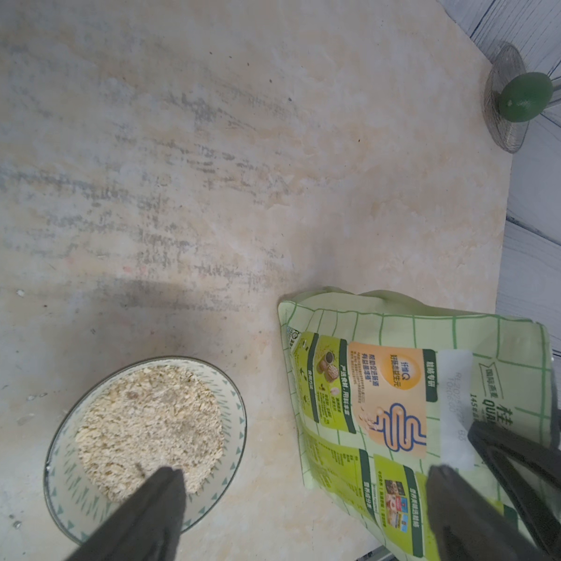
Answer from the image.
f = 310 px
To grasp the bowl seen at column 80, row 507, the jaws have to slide left.
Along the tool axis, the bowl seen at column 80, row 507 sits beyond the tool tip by 50mm.
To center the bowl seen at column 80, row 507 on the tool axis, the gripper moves 127mm left and 99mm down.
